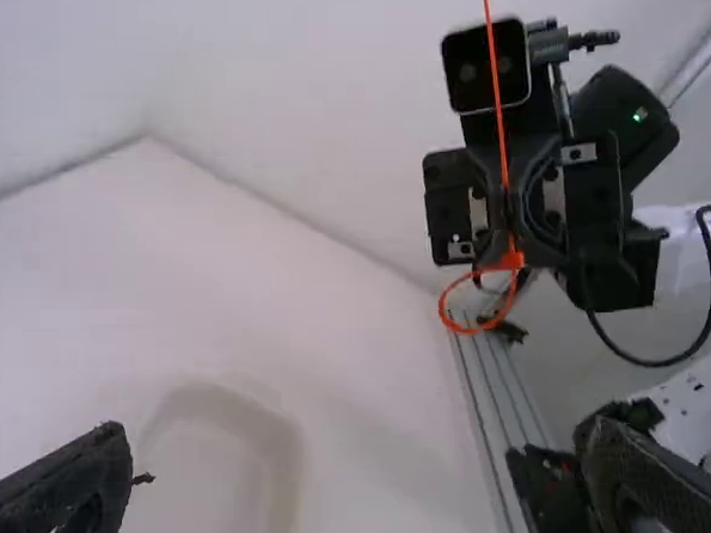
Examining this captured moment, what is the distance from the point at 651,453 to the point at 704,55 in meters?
0.966

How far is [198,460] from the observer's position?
39.5 centimetres

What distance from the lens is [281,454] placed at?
0.424 meters

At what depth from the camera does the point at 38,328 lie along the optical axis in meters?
0.423

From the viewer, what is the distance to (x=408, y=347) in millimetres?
763

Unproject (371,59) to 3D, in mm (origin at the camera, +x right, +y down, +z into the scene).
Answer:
(28, -371, 839)

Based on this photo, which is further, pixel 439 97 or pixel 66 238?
pixel 439 97

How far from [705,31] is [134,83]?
96.7cm

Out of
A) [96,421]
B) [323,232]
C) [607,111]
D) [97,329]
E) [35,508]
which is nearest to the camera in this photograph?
[35,508]

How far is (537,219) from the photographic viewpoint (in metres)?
0.234

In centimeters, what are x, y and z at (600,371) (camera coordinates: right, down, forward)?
(56.0, 23.9, 105.3)

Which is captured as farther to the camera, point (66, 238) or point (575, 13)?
point (575, 13)

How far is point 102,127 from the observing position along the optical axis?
2.399 ft

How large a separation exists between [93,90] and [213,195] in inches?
9.85

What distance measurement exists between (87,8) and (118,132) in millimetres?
268

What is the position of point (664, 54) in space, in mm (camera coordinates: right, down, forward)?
(543, -372, 816)

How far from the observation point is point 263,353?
561 mm

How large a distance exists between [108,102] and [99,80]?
0.058 meters

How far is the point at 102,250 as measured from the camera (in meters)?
0.560

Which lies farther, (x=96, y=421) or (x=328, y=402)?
(x=328, y=402)

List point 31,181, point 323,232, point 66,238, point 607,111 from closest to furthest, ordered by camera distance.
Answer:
point 607,111 < point 66,238 < point 31,181 < point 323,232

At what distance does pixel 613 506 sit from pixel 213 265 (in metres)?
0.628

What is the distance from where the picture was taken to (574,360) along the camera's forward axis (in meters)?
1.048
